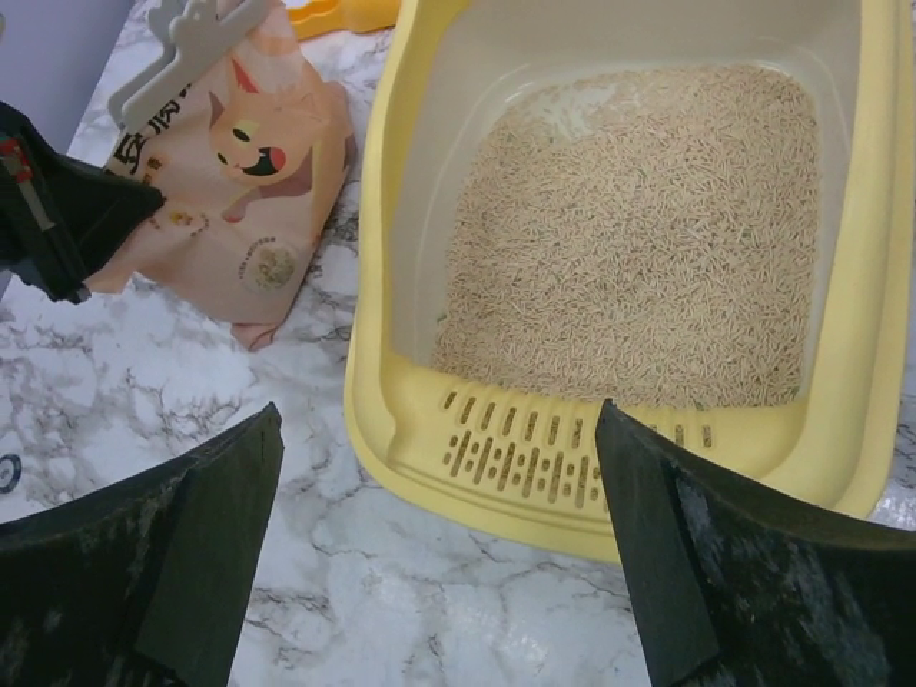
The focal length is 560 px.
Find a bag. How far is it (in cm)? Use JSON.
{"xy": [249, 156], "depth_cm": 39.6}
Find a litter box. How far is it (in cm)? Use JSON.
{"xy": [501, 461], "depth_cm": 28.9}
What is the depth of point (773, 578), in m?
0.07
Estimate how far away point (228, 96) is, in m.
0.38
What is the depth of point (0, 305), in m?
0.64
